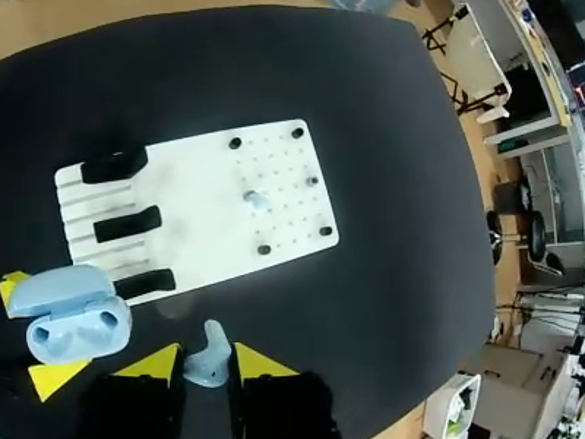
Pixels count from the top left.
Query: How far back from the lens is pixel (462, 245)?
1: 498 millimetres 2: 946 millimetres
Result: 1
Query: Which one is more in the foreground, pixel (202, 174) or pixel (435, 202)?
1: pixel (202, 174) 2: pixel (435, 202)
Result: 1
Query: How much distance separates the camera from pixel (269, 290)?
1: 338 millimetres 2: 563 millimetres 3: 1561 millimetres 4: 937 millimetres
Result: 1
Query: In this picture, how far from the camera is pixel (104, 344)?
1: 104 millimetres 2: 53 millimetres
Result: 1
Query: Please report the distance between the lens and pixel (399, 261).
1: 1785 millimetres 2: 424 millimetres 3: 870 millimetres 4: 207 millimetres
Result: 2
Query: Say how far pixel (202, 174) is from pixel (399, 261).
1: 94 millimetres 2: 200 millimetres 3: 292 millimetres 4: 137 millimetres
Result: 3
